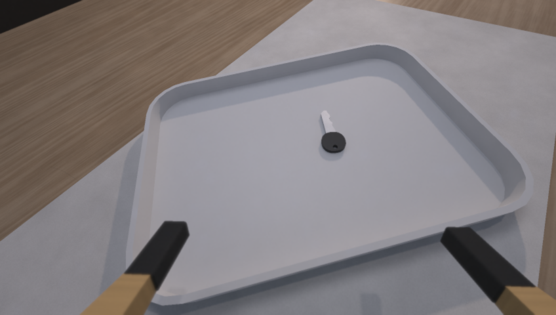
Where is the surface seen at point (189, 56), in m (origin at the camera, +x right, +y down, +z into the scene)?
(-0.115, -0.133, 0.271)

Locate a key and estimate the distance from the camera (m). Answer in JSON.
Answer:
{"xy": [331, 136], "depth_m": 0.177}

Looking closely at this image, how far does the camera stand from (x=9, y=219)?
0.166m

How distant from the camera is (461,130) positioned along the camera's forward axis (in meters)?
0.175

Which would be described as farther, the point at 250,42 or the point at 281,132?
the point at 250,42

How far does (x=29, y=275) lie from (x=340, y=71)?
308mm

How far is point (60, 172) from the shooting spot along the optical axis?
0.614 ft

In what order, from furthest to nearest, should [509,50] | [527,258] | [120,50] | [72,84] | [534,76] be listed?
[120,50], [72,84], [509,50], [534,76], [527,258]

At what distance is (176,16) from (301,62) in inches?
10.03

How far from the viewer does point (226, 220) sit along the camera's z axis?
14.9 cm

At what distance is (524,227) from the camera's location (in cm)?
13.5

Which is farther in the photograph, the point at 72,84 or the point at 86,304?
the point at 72,84

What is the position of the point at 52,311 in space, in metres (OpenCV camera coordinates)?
(-0.141, 0.096, 0.130)

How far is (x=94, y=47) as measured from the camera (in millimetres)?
301

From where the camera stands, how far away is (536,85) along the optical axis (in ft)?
0.653

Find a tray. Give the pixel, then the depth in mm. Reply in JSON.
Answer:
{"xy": [303, 193], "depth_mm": 155}

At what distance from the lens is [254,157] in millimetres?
176

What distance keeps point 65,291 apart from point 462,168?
0.951ft

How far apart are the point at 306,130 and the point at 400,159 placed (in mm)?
79
